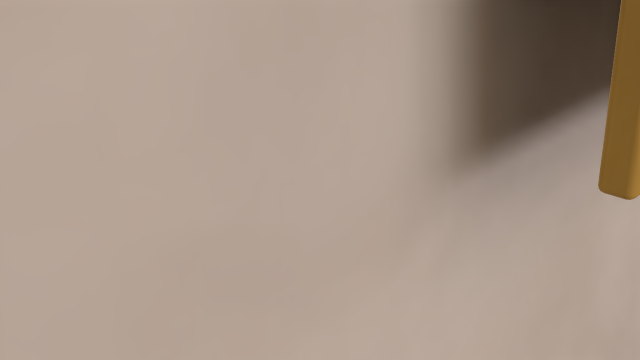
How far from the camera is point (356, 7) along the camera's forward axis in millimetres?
322

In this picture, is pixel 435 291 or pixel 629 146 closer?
pixel 629 146

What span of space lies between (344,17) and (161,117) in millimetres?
127

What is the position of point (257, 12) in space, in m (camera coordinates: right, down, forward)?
(-0.034, -0.090, 0.283)

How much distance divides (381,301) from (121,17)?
0.282 m

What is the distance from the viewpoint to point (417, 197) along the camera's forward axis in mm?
408

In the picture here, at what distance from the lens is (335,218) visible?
0.362 metres

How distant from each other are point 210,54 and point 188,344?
0.562 ft

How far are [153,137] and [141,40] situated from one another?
4.8 cm

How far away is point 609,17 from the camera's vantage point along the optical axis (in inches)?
19.94

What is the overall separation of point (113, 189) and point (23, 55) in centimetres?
7.3

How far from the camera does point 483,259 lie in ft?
1.615

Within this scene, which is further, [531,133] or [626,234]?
[626,234]

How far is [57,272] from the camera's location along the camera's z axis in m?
0.258

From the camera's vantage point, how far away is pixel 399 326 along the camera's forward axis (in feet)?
1.450

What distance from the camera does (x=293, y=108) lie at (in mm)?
315

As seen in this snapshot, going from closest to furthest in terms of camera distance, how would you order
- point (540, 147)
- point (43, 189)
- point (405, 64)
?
1. point (43, 189)
2. point (405, 64)
3. point (540, 147)

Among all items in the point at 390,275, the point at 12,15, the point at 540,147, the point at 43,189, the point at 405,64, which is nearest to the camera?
the point at 12,15

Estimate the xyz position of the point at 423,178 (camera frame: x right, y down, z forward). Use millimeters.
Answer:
(80, -1, 406)

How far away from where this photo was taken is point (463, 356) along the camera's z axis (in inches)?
20.51

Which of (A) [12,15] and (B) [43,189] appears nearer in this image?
(A) [12,15]

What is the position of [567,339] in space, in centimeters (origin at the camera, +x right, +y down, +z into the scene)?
(31.3, 20.2, 66.8)

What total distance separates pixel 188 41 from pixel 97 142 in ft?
0.219
